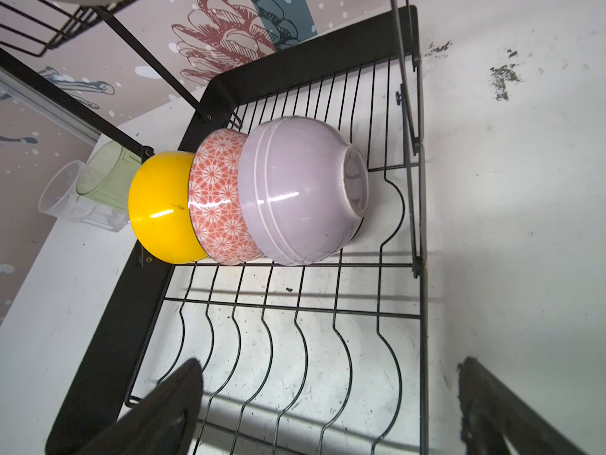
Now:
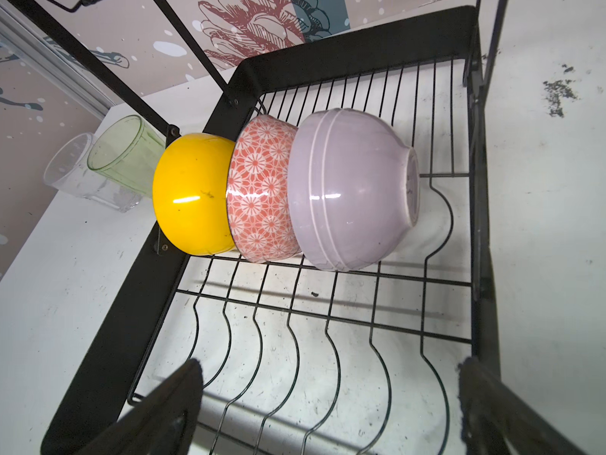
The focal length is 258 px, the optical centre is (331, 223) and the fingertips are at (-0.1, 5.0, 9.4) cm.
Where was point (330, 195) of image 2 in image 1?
[275, 197]
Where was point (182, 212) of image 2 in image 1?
[156, 225]
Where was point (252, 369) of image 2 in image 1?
[233, 363]
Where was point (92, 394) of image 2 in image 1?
[90, 397]
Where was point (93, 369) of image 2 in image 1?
[89, 375]
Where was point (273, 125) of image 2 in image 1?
[229, 138]
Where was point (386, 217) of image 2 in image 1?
[332, 211]
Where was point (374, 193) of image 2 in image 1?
[319, 190]
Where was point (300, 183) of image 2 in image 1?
[248, 189]
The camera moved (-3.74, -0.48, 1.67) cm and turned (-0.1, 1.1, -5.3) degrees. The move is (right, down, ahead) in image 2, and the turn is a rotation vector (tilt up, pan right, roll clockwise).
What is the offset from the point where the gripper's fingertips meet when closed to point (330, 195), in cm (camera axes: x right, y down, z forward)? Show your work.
In image 1: (275, 197)
Lens distortion: small
Without the rotation = (275, 197) rotated by (0.1, -1.1, 5.3) degrees = (272, 191)
Parallax in x = 272 - 330 = -58 px
Pixels from centre = 272 - 331 = -59 px
Depth = (focal length * move right - pixels from centre * move ahead) / parallax = (258 * (-3.74) - (-59) * 1.67) / (-58) = (-964.92 - (-98.53)) / (-58) = -866.39 / (-58) = 14.9 cm
Right of the camera = (x - centre x) * depth / focal length = (330 - 331) * 14.9 / 258 = -0.1 cm
Down from the camera = (y - centre y) * depth / focal length = (195 - 223) * 14.9 / 258 = -1.6 cm
Offset = (right, down, depth) - fingertips = (-0.1, -1.6, 14.9) - (-0.1, 5.0, 9.4) = (0.0, -6.6, 5.5) cm
Would the fingertips close on that exact spot? no
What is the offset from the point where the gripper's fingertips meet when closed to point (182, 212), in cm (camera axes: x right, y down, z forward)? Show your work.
In image 1: (156, 225)
Lens distortion: small
Without the rotation = (156, 225) rotated by (0.1, -1.1, 5.3) degrees = (149, 208)
Parallax in x = 149 - 182 = -33 px
Pixels from centre = 149 - 331 = -182 px
Depth = (focal length * move right - pixels from centre * move ahead) / parallax = (258 * (-3.74) - (-182) * 1.67) / (-33) = (-964.92 - (-303.94)) / (-33) = -660.98 / (-33) = 20.0 cm
Right of the camera = (x - centre x) * depth / focal length = (182 - 331) * 20.0 / 258 = -11.6 cm
Down from the camera = (y - centre y) * depth / focal length = (212 - 223) * 20.0 / 258 = -0.9 cm
Offset = (right, down, depth) - fingertips = (-11.6, -0.9, 20.0) - (-0.1, 5.0, 9.4) = (-11.5, -5.9, 10.6) cm
Would the fingertips close on that exact spot? no
